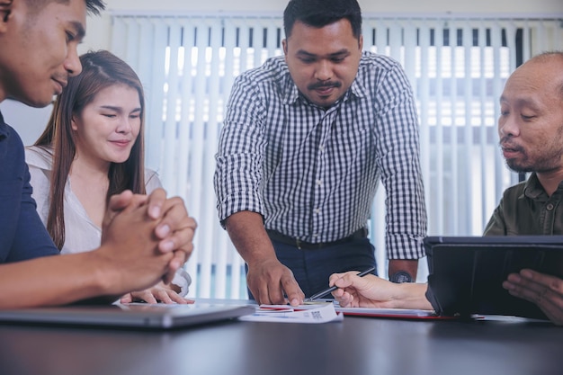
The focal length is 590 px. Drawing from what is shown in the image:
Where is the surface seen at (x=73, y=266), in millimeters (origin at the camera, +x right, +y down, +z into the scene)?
(-250, 95, 705)

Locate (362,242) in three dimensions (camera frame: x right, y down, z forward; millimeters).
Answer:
(265, 179, 1914)

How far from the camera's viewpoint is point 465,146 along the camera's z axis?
3.72 meters

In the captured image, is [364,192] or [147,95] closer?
[364,192]

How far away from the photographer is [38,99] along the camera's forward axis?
3.51 feet

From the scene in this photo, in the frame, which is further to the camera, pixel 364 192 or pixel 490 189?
pixel 490 189

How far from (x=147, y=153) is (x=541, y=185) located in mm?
2655

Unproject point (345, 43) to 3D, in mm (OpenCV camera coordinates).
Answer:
(188, -421, 1721)

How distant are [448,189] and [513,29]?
110 cm

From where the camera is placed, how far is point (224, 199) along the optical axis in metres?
1.67

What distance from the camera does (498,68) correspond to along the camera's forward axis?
3721 millimetres

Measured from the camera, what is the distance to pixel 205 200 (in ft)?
12.6

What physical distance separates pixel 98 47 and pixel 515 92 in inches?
116

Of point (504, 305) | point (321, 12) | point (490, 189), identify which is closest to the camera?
point (504, 305)

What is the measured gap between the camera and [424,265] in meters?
3.60

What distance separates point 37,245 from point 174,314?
0.64 m

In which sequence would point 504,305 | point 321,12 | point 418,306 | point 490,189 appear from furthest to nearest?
point 490,189 > point 321,12 > point 418,306 > point 504,305

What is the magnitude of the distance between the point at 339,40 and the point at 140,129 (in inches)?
28.0

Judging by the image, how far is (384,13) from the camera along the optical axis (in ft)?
12.3

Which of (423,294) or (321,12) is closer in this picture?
(423,294)

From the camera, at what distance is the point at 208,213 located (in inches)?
150

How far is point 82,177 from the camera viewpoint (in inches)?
72.6

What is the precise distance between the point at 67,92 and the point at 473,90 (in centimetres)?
271
